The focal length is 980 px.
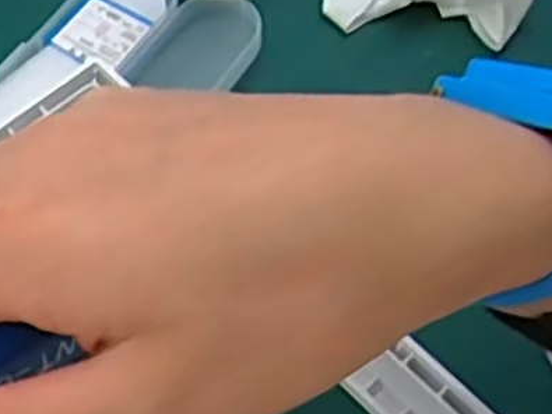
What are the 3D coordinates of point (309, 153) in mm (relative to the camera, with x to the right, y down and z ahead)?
(7, -11, 200)

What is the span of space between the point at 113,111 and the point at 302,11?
0.28 m

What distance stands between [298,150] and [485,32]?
30.2 cm

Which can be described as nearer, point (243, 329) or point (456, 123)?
point (243, 329)

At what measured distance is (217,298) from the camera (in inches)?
7.37

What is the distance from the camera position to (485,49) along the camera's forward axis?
1.579ft

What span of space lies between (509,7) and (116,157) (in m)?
0.32

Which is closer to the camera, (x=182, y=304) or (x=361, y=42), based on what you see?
(x=182, y=304)

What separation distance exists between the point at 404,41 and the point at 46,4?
0.575 feet

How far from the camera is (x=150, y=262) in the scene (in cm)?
18.8

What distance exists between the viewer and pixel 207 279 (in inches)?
7.36

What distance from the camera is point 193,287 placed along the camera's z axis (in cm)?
18.7

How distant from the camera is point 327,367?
19.2cm

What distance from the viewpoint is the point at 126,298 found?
0.19 metres

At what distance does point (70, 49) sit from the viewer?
1.501ft

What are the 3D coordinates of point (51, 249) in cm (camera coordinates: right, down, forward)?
(-4.4, 0.8, 19.2)

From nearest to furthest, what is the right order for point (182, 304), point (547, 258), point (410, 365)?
point (182, 304)
point (547, 258)
point (410, 365)

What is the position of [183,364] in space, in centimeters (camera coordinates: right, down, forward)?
(-1.8, 3.0, 18.9)

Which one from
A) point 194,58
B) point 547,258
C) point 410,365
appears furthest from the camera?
point 194,58

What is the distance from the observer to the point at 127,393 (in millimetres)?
192

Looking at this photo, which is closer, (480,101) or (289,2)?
(480,101)

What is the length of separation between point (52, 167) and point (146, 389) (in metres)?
0.05

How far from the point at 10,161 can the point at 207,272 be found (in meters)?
0.06
